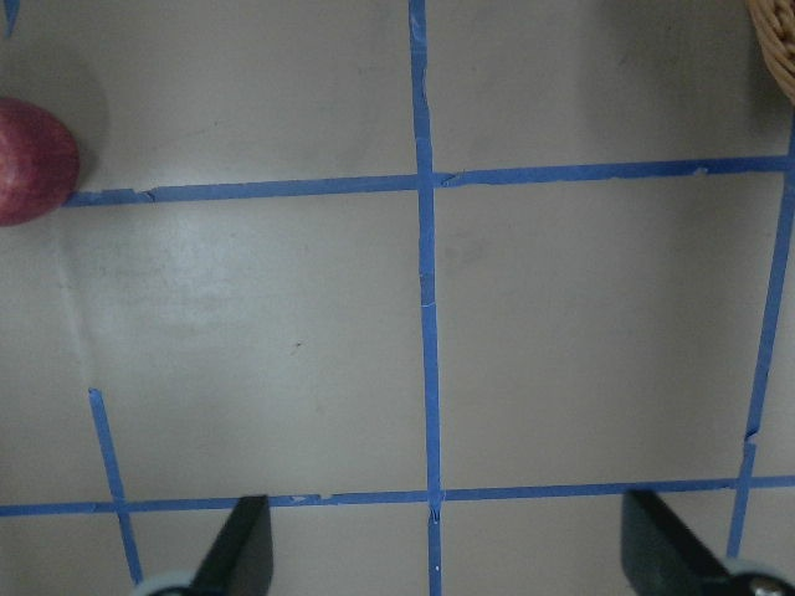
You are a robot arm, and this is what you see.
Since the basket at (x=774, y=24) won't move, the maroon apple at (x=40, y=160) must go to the right in the image to meet it.
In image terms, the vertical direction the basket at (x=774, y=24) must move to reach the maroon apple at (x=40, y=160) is down.
